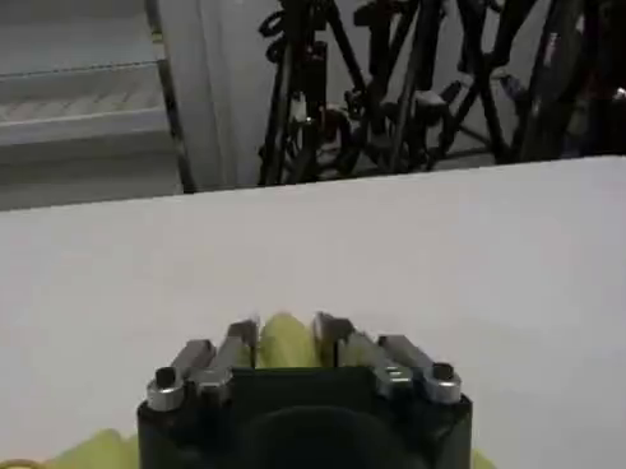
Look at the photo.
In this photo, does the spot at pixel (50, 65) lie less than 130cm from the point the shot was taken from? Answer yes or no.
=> Yes
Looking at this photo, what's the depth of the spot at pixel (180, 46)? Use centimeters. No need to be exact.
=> 105cm
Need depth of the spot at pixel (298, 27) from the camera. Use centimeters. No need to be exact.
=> 77cm
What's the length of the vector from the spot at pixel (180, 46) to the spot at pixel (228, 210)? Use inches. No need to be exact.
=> 35in
